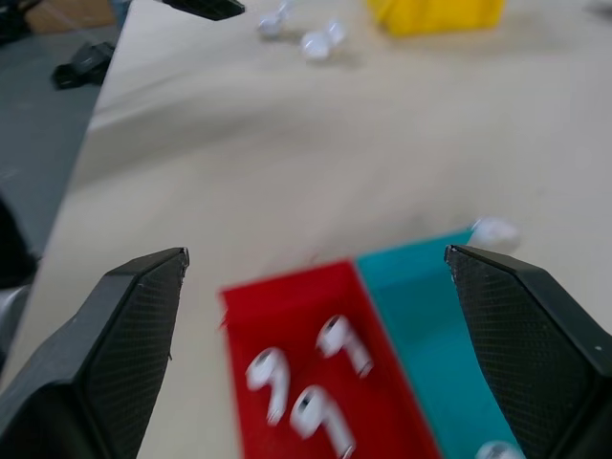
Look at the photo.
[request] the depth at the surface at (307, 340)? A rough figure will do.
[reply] 20 centimetres
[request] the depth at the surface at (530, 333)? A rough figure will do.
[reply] 7 centimetres
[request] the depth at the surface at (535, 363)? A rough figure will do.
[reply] 7 centimetres
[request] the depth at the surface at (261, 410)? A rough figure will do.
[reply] 17 centimetres
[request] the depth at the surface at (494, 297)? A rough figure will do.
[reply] 8 centimetres
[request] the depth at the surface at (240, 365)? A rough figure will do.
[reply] 19 centimetres
